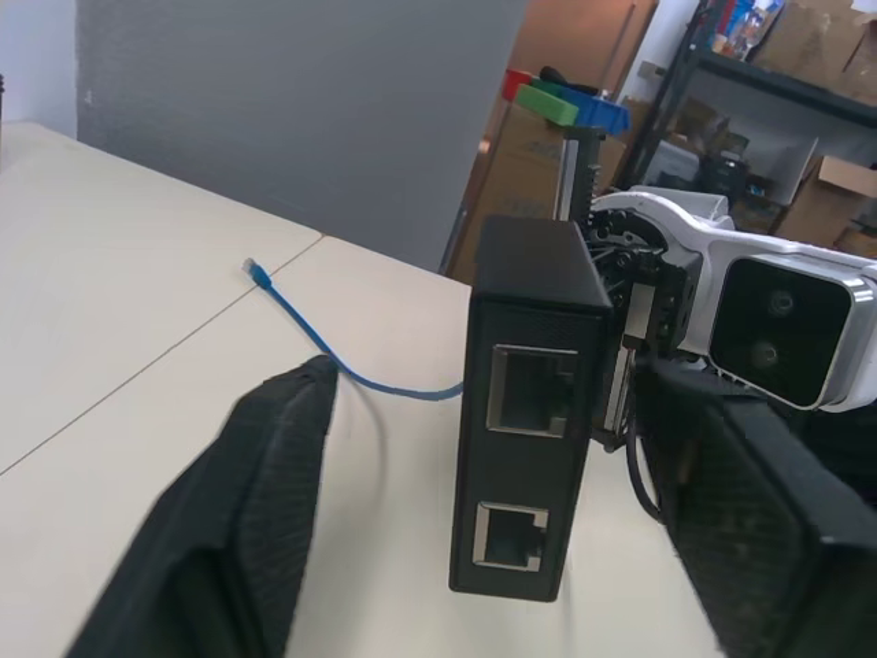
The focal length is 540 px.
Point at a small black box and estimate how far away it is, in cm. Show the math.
Pixel: (540, 309)
Endpoints: (463, 401), (590, 415)
Apparent span = √((590 − 463)² + (415 − 401)²) = 128 px
Actual span ≈ 2.2 cm
Depth = focal length × actual span / apparent span = 540 × 2.2 / 128 = 9.3 cm
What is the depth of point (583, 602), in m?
0.290
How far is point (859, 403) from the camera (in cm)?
14.7
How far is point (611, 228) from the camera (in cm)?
18.4
